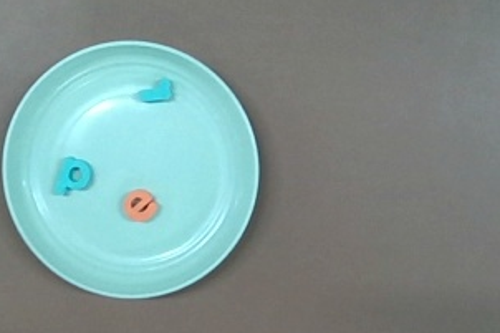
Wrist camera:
- Let's figure out how wide the blue plate located at x=128, y=116 is. Answer in centimetres. A rough figure will do.
= 20
- What is the depth value of the blue plate located at x=128, y=116 in centimetres? A rough figure will do.
= 51
